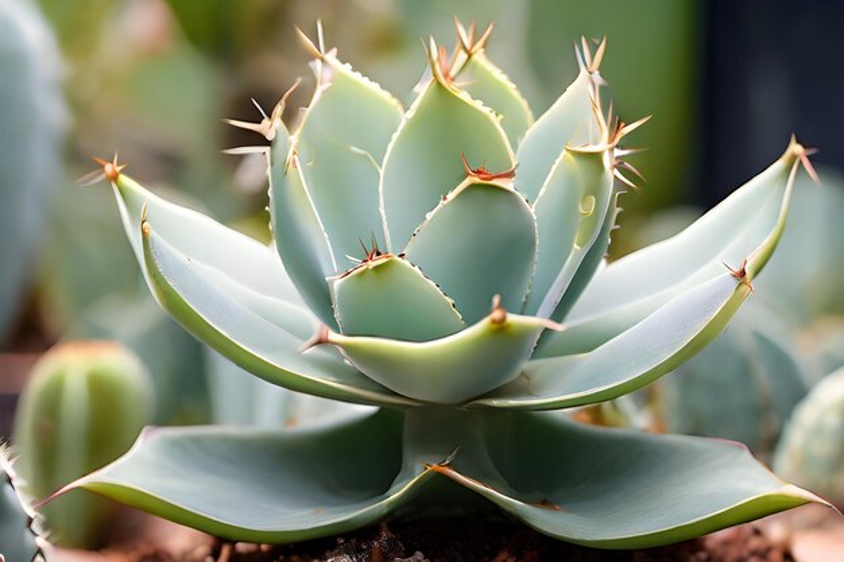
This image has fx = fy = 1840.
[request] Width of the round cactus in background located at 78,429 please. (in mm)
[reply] 52 mm.
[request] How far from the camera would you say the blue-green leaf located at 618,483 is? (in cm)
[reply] 50.7 cm.
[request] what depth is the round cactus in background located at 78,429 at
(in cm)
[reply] 79.0 cm.
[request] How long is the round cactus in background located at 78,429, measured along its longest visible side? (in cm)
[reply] 8.9 cm.
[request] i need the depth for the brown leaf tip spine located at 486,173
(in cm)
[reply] 46.4 cm.
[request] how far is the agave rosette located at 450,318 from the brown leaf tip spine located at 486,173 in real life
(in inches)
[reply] 1.6 in.
